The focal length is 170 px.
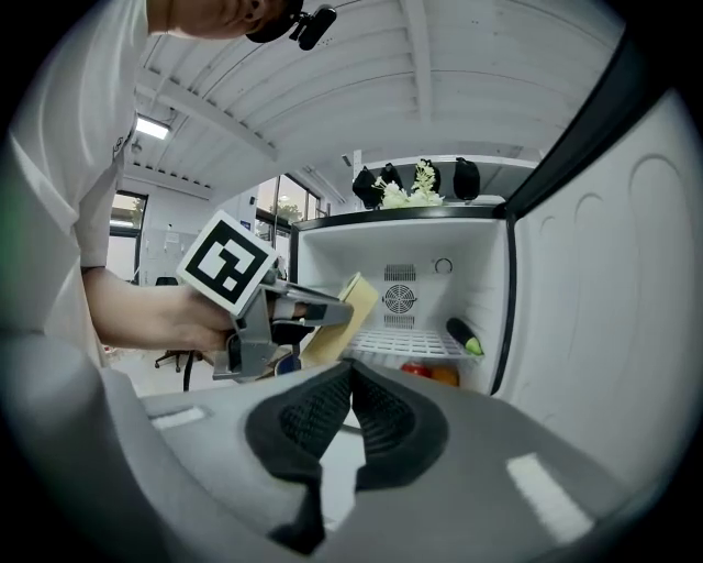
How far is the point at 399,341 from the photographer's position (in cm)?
36.1

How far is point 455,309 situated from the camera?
16.05 inches

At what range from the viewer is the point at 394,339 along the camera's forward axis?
377 mm

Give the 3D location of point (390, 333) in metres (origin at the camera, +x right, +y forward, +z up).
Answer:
(0.101, 0.420, -0.142)

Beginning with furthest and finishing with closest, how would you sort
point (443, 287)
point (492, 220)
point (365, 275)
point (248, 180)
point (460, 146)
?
point (248, 180)
point (460, 146)
point (365, 275)
point (443, 287)
point (492, 220)

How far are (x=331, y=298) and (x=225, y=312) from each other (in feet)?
0.384

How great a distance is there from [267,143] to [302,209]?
12.932 ft

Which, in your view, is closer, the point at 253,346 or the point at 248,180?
the point at 253,346

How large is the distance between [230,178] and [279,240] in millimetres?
2530

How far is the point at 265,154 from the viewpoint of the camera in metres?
1.722

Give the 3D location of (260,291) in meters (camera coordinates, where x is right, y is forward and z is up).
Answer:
(-0.078, 0.130, -0.010)

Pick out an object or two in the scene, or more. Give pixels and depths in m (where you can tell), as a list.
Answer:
- dark green-tipped vegetable (464, 332): 0.315 m
- wire shelf (404, 344)

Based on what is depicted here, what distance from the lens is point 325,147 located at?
168.8 centimetres

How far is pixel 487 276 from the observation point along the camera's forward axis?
0.258 m

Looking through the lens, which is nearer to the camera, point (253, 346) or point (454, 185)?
point (253, 346)

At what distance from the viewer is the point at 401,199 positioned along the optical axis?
1.058 ft

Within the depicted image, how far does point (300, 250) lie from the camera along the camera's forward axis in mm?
332

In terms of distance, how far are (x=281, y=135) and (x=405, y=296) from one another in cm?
242.2
